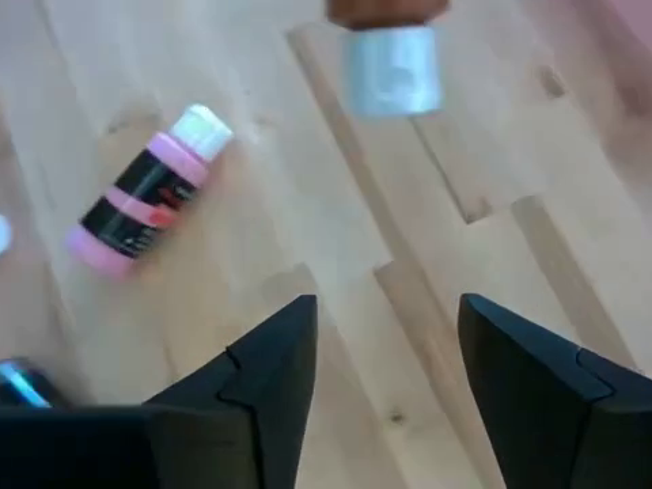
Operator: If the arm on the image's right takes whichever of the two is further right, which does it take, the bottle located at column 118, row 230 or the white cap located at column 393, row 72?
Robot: the white cap
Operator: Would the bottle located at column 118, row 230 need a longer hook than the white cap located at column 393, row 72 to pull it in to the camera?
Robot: yes
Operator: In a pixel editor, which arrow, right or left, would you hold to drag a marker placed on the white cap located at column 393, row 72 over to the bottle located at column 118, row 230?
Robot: left
